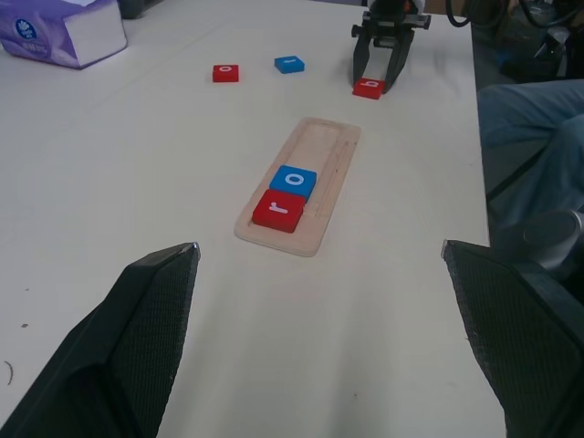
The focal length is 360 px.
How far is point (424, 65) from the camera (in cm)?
42.3
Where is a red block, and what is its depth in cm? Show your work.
Position in the image: (278, 210)
Edges: (258, 204), (300, 215)
Span in the image = √((300 - 258)² + (215 - 204)²) = 43 px
Real span ≈ 2.7 cm
Depth = focal length × real span / span in the image = 360 × 2.7 / 43 = 22.6 cm
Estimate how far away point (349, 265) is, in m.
0.206
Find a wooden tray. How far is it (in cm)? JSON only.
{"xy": [321, 145], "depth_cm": 29.3}
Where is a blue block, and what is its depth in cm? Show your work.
Position in the image: (290, 180)
Edges: (275, 174), (313, 187)
Span in the image = √((313 - 275)² + (187 - 174)²) = 40 px
Real span ≈ 2.8 cm
Depth = focal length × real span / span in the image = 360 × 2.8 / 40 = 25.2 cm
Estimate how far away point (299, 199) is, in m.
0.232
